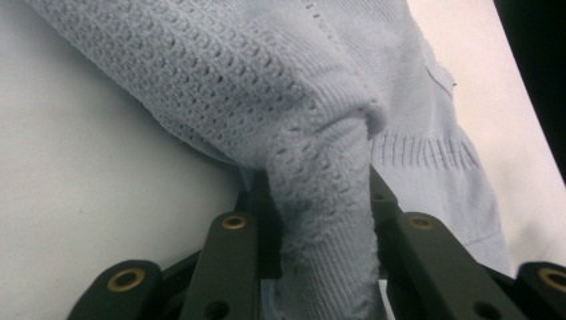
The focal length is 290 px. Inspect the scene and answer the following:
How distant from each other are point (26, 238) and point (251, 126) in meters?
0.066

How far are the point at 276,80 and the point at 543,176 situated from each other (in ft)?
1.393

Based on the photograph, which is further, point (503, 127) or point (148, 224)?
point (503, 127)

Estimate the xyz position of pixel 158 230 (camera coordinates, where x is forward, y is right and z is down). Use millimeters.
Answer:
(93, -40, 23)

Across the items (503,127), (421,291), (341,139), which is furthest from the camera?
(503,127)

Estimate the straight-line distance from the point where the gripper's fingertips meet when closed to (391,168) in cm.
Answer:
7.0

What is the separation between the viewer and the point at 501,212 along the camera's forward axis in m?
0.259

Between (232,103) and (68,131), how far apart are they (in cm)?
5.2

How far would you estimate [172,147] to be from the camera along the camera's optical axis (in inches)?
3.92

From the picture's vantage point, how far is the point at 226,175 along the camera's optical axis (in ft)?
0.307

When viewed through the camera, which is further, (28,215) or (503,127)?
(503,127)

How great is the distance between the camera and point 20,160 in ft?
0.257

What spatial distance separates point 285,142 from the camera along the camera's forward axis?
0.076m

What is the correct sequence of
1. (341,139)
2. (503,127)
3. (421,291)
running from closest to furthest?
1. (421,291)
2. (341,139)
3. (503,127)

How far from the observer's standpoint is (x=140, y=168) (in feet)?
0.312

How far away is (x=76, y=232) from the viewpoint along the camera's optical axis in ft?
0.266

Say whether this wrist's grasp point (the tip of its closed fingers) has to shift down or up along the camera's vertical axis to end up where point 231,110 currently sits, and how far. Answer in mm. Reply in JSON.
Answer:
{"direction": "up", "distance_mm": 21}

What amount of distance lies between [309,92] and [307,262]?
4.4 cm

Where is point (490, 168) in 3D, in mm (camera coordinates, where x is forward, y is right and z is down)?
(268, 193, 8)

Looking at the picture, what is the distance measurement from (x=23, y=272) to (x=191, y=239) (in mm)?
43

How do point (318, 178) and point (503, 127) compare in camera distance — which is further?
point (503, 127)

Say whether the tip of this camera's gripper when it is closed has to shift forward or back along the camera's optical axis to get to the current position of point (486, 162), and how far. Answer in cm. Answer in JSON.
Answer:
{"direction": "forward", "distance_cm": 15.3}

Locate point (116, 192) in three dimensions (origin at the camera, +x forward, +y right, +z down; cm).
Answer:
(8.9, -5.2, 1.0)

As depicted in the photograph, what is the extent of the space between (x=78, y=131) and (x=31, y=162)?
0.047ft

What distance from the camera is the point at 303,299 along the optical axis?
0.076 metres

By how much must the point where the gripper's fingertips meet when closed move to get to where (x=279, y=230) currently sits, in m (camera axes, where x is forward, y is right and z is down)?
(-0.034, -0.011, 0.012)

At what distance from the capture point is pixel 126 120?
3.79 inches
